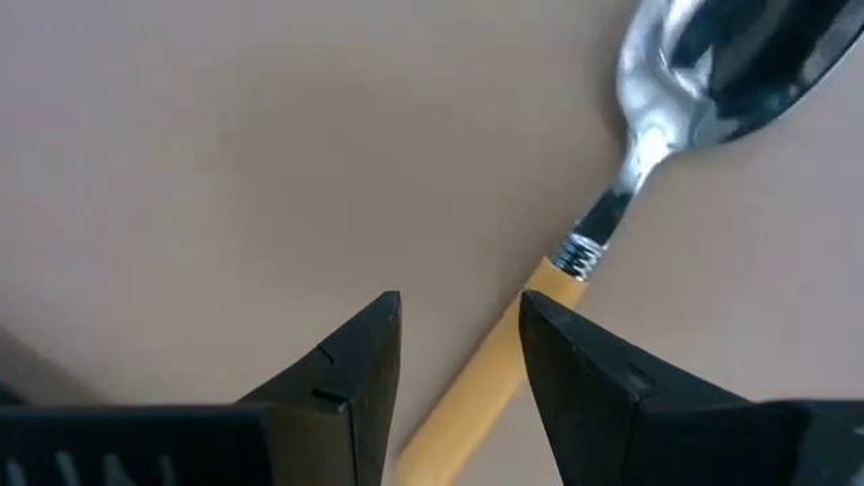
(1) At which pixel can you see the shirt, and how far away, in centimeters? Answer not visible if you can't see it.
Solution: not visible
